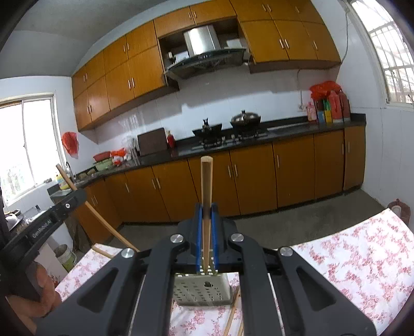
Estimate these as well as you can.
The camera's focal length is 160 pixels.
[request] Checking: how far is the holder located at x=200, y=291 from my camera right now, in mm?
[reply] Somewhere near 235 mm.
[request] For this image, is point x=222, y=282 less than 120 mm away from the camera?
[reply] No.
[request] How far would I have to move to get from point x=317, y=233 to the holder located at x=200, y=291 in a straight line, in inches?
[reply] About 49.0 in, straight-line.
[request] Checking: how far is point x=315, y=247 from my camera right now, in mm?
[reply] I'd say 327 mm.
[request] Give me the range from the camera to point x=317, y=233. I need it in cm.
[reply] Its depth is about 100.2 cm.
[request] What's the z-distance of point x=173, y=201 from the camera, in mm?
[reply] Approximately 1595 mm.
